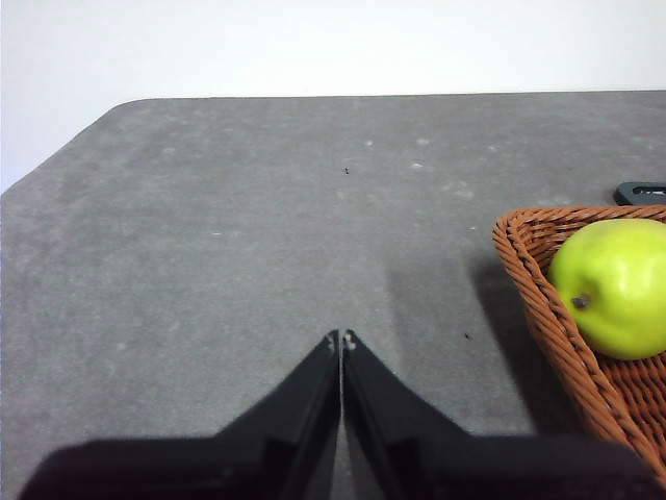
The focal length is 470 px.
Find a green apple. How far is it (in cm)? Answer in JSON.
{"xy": [614, 288], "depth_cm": 22.7}
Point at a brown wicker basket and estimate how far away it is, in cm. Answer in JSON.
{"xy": [541, 302], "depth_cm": 22.6}
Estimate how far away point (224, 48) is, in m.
0.70
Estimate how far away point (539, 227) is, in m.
0.30
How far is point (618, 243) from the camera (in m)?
0.24
